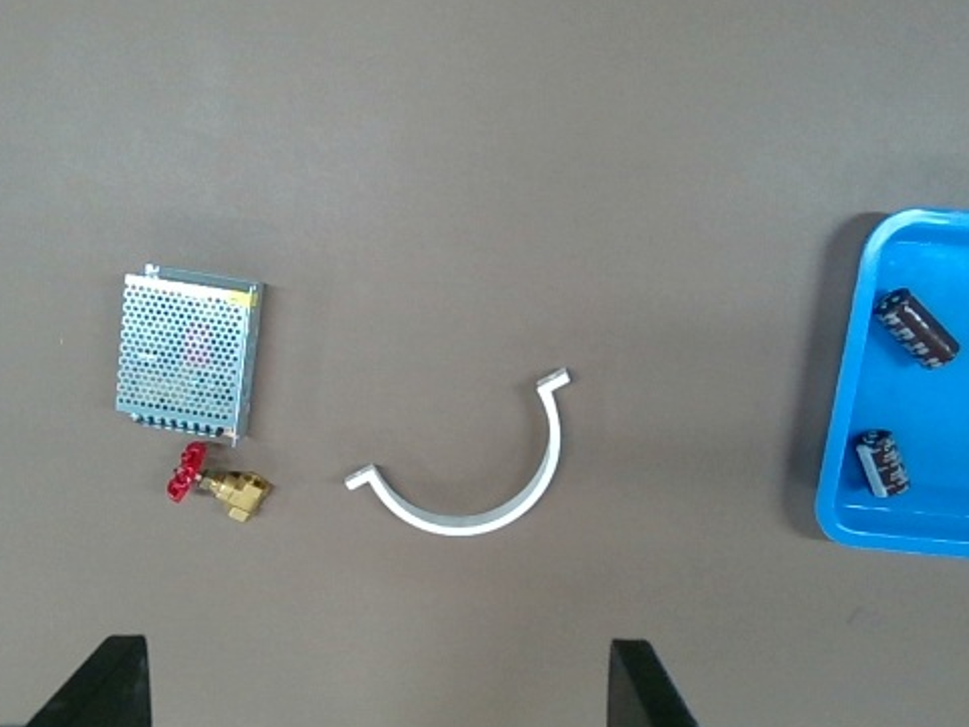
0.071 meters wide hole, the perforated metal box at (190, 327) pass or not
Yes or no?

no

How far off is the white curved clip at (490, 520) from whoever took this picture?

0.637 meters, roughly.

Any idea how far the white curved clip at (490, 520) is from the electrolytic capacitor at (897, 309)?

About 0.346 meters.

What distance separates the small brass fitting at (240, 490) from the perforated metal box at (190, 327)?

It's about 0.139 meters.

